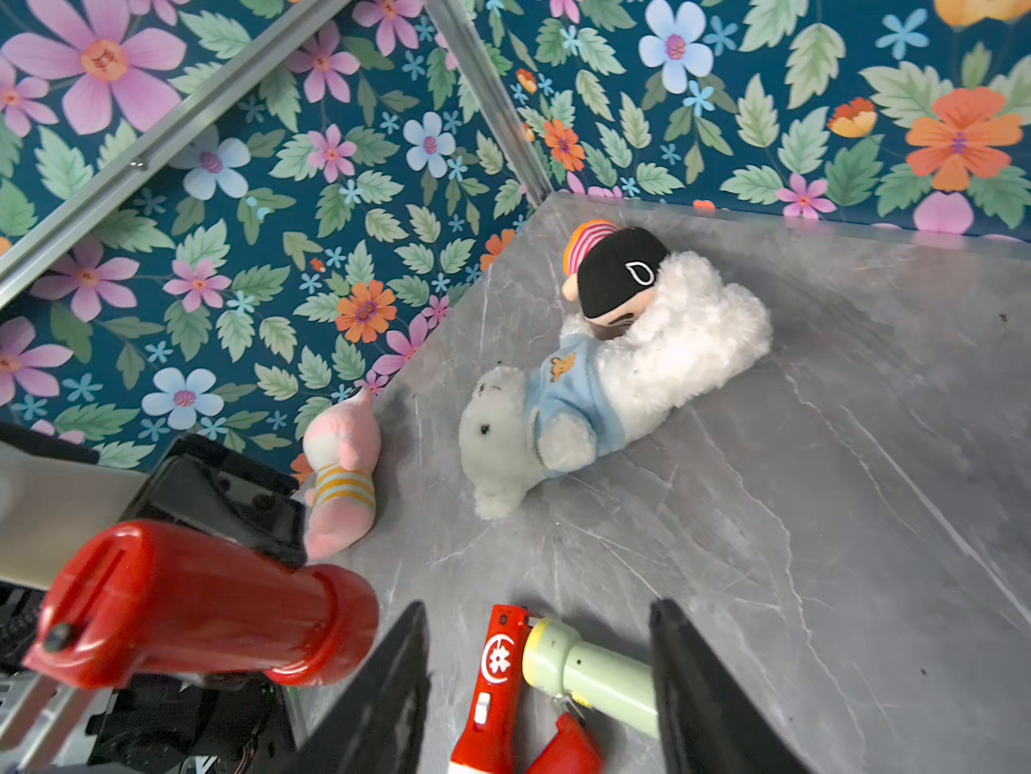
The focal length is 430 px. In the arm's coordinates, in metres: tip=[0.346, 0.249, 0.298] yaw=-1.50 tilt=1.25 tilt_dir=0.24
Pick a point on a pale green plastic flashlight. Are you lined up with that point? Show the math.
Pale green plastic flashlight: pixel (569, 667)
Going straight down, the gripper lands at: (732, 748)
Error right in the image ≈ -0.093 m
Error up in the image ≈ 0.043 m
Image right, in the arm's axes = (cos(yaw), sin(yaw)) = (cos(-1.50), sin(-1.50)) = (0.071, -0.997)
Image up, in the arm's axes = (-sin(yaw), cos(yaw)) = (0.997, 0.071)
Move = error right × image right + error up × image up = -0.093 × (0.071, -0.997) + 0.043 × (0.997, 0.071) = (0.036, 0.096) m
Goal = tip + move = (0.346, 0.249) + (0.036, 0.096) = (0.382, 0.345) m
Length of the move = √(0.036² + 0.096²) = 0.103 m
Lined up (within 0.02 m)? 0.103 ≥ 0.02, so no
